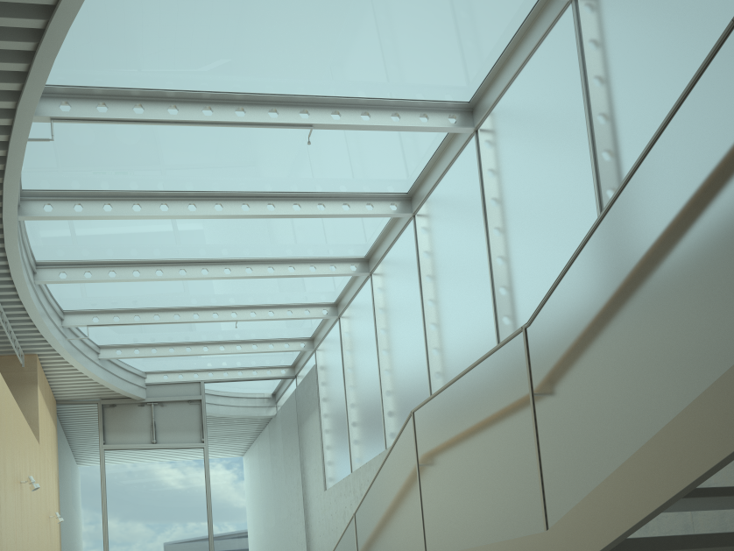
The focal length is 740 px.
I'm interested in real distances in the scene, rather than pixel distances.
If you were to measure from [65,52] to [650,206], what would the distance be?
5.19 meters

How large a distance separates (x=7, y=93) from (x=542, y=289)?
14.7 feet

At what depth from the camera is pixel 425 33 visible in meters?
7.22

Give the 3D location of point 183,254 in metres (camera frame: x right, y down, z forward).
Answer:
(-2.39, -0.26, 10.23)

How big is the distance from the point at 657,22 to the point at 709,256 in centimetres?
350

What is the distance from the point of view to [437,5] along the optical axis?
6.95 meters

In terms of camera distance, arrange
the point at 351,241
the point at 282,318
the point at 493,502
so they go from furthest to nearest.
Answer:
the point at 282,318 → the point at 351,241 → the point at 493,502

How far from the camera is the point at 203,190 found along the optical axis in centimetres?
886

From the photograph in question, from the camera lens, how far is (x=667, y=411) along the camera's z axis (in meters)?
2.72

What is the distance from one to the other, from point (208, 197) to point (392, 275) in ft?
8.68

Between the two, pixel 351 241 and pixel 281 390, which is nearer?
pixel 351 241

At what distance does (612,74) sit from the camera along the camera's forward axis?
614cm

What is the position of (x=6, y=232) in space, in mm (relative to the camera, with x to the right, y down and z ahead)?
(-3611, -419, 7847)

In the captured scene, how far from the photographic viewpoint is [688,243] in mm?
2776

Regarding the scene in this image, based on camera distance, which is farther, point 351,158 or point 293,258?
point 293,258

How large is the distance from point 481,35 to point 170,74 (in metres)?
2.66

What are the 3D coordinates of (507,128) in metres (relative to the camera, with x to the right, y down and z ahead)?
(1.27, -1.25, 7.62)

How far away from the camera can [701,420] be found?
2539mm

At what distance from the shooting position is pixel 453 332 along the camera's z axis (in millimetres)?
8364

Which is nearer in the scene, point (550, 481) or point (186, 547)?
point (550, 481)

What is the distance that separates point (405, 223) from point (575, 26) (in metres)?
3.63

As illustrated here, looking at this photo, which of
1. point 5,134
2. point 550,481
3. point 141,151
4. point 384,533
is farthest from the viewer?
point 141,151

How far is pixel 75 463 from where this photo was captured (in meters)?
13.6
